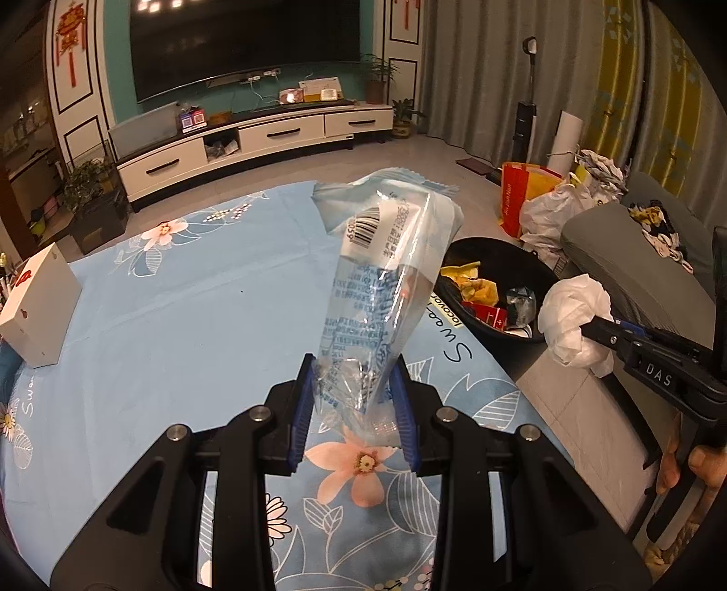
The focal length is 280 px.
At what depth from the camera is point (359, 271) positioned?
102 mm

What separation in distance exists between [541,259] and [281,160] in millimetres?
1713

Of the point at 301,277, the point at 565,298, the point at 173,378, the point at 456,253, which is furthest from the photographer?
the point at 456,253

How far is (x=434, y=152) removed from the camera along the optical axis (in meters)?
1.981

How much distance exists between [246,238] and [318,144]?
171.9 cm

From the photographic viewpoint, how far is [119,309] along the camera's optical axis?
323 mm

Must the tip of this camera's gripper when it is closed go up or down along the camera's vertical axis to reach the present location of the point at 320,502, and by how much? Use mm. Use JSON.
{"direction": "down", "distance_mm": 143}

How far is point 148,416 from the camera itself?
0.223 metres

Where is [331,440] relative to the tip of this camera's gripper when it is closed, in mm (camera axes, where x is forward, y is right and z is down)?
(97, -19, 99)

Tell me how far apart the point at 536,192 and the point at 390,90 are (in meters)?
1.723

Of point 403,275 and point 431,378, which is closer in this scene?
point 403,275

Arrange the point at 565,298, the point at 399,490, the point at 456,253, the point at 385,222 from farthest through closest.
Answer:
1. the point at 456,253
2. the point at 399,490
3. the point at 565,298
4. the point at 385,222

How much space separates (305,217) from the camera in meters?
0.472

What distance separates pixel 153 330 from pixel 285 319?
0.187 metres

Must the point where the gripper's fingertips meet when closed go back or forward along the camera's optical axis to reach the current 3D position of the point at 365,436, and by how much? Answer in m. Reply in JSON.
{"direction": "back", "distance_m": 0.021}

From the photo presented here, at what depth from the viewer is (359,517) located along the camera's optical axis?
177 millimetres

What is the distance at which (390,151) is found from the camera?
193.5 cm

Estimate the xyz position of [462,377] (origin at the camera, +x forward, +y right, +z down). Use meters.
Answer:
(0.269, 0.117, 0.090)

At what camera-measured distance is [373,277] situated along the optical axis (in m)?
0.101

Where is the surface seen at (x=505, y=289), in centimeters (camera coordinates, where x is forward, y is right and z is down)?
(45.4, 27.9, -0.5)

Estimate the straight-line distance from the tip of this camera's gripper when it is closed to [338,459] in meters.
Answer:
0.141

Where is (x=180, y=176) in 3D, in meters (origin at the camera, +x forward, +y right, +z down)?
(1.422, -1.093, -0.736)

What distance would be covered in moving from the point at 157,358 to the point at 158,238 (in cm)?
28.7

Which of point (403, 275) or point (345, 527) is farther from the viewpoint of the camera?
point (345, 527)

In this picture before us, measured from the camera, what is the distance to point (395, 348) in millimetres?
103

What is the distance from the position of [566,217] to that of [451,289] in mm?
796

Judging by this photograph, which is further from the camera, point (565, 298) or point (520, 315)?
point (520, 315)
